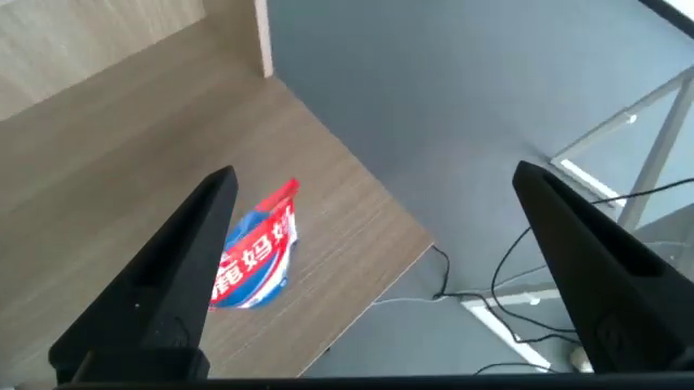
[request] Say the depth of the spot at (56, 327).
[reply] 37.9 centimeters
[request] How distant is the spot at (216, 158) from the spot at (56, 327)?
[reply] 26.2 centimeters
[request] camera to the spot at (242, 169) distance pls
[reply] 47.8 centimeters
